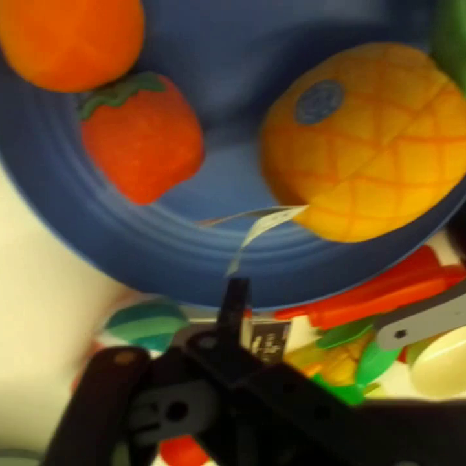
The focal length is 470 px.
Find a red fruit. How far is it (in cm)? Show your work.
Location: (144, 140)
Edge pixels: (110, 86), (175, 186)
Span in the image = √((175 - 110)² + (186 - 86)²) = 119 px
Actual span ≈ 5.0 cm
Distance = focal length · actual span / span in the image = 470 · 5.0 / 119 = 19.7 cm
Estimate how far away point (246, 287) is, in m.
0.147
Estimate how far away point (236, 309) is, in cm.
13.2
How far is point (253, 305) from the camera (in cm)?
27.7
